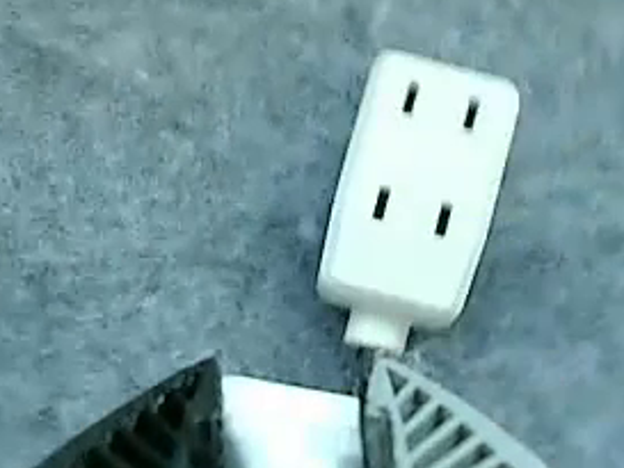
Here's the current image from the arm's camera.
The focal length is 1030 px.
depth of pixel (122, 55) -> About 21.8 cm from the camera.
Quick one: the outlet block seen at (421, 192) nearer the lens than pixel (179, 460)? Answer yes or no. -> no
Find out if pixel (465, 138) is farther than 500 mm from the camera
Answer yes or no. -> no
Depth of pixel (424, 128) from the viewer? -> Somewhere near 19.9 cm.
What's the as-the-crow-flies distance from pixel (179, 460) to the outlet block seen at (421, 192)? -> Close to 9.7 cm.
